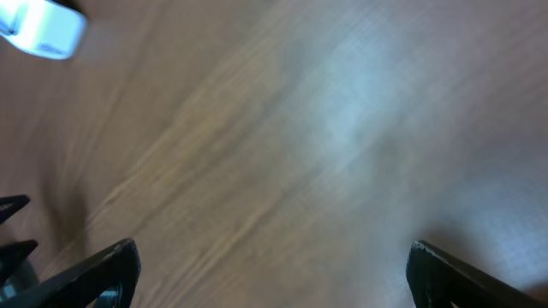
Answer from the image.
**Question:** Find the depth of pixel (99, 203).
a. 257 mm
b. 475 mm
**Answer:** b. 475 mm

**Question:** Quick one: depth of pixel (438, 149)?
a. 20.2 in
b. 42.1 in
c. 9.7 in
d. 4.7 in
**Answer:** c. 9.7 in

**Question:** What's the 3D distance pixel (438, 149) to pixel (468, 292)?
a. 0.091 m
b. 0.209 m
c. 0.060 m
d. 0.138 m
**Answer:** b. 0.209 m

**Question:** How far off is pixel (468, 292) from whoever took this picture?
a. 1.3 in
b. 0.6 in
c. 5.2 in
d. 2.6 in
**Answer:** d. 2.6 in

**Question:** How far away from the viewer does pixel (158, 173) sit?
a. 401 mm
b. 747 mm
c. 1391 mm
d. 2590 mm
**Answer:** a. 401 mm

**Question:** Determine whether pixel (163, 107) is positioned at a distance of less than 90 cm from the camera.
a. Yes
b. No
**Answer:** a. Yes

